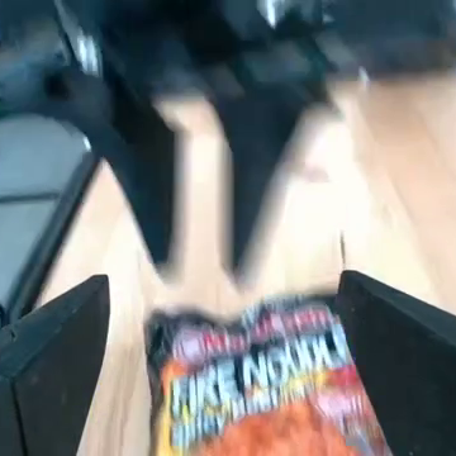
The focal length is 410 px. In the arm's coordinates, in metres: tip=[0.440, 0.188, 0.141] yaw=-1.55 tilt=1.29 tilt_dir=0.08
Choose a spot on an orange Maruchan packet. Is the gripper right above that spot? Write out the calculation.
Orange Maruchan packet: at (261, 394)
Where the gripper would land: below the image
Gap right in the image ≈ 0.006 m
Gap up in the image ≈ 0.033 m
Image right, in the arm's axes = (cos(yaw), sin(yaw)) = (cos(-1.55), sin(-1.55)) = (0.021, -1.000)
Image up, in the arm's axes = (-sin(yaw), cos(yaw)) = (1.000, 0.021)
Move = gap right × image right + gap up × image up = 0.006 × (0.021, -1.000) + 0.033 × (1.000, 0.021) = (0.033, -0.005) m
Target = tip + move = (0.440, 0.188) + (0.033, -0.005) = (0.473, 0.183) m
Length of the move = √(0.033² + (-0.005)²) = 0.033 m
Lined up (within 0.02 m)? 0.033 ≥ 0.02, so no
